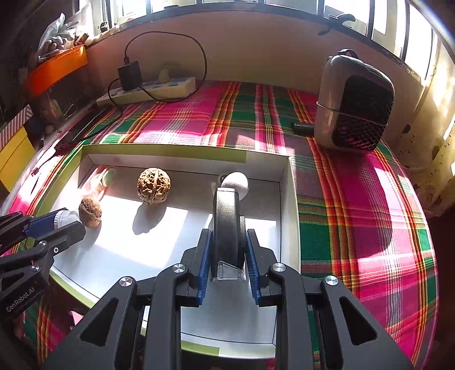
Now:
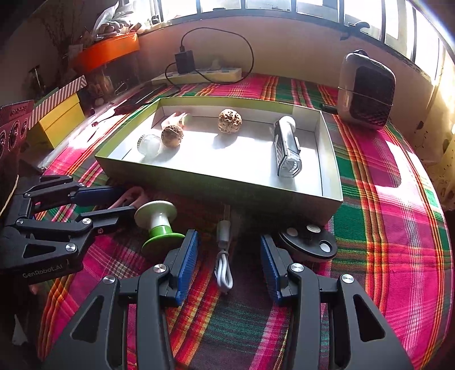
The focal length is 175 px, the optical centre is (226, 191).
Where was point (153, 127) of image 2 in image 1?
[79, 185]
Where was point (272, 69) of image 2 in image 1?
[234, 74]
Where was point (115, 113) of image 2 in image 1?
[55, 153]
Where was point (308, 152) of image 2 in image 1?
[266, 228]
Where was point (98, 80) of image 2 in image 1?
[45, 106]
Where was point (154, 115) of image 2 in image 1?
[79, 170]
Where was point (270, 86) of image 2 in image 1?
[228, 100]
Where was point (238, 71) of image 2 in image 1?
[190, 81]
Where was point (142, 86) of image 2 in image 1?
[89, 107]
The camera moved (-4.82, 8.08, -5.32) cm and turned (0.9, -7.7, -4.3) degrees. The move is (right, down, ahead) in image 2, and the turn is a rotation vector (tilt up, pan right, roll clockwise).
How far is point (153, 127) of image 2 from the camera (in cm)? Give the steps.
Match in image 1: (79, 185)
Lens distortion: too large to triangulate
Depth by eye ~ 24.4 cm
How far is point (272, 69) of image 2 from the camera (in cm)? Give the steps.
Match in image 1: (234, 74)
Lens distortion: too large to triangulate
Depth by eye ~ 41.5 cm
